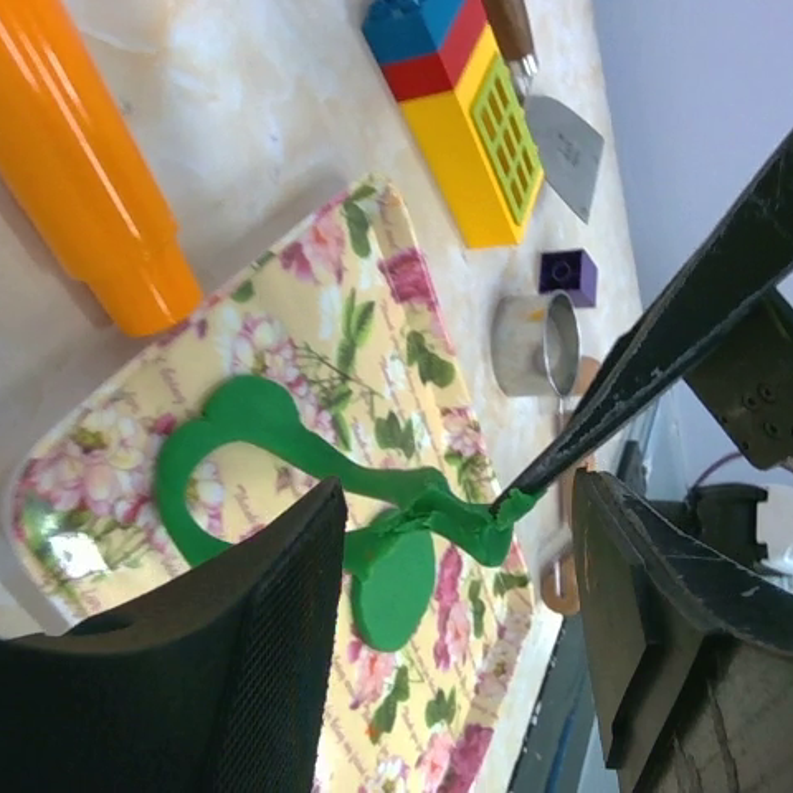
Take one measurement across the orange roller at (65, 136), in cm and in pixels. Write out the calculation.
Real size ≈ 3.1 cm
Edges: (4, 179), (114, 103)
Size in the image = √((114 - 4)² + (179 - 103)²) = 134 px
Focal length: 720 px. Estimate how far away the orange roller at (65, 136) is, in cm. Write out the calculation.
Distance from the camera = focal length × real size / size in the image = 720 × 3.1 / 134 = 16.7 cm
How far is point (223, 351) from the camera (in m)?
0.24
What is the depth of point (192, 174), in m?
0.23
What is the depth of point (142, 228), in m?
0.18
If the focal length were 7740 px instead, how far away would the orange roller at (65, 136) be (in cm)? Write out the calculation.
Distance from the camera = focal length × real size / size in the image = 7740 × 3.1 / 134 = 179.1 cm
